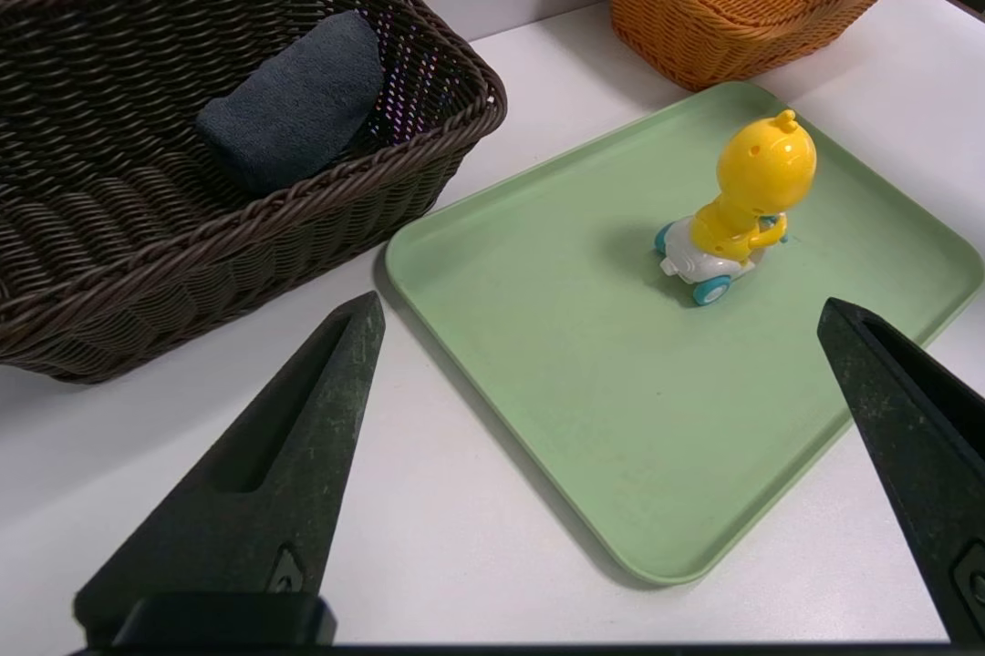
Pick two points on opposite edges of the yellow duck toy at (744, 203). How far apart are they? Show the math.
Physical size ≈ 11.0 cm
Opposite edges: (686, 280), (803, 128)
Size in pixels = sqrt((803 - 686)^2 + (280 - 128)^2) = 192 px
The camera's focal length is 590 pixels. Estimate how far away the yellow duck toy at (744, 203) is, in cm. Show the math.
Distance from the camera = focal length * physical size / size in pixels = 590 * 11.0 / 192 = 33.8 cm
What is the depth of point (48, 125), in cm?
32.7
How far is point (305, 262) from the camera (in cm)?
33.5
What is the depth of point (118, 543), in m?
0.267
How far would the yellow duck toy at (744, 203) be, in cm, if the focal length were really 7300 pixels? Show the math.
Distance from the camera = focal length * physical size / size in pixels = 7300 * 11.0 / 192 = 418.2 cm
